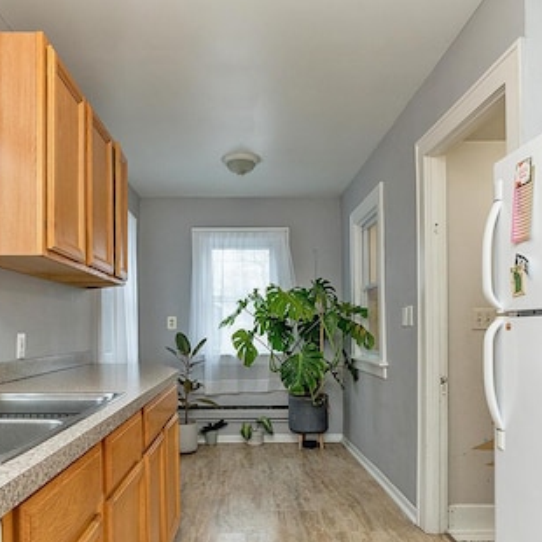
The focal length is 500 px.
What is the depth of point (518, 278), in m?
1.424
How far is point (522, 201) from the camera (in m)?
1.407
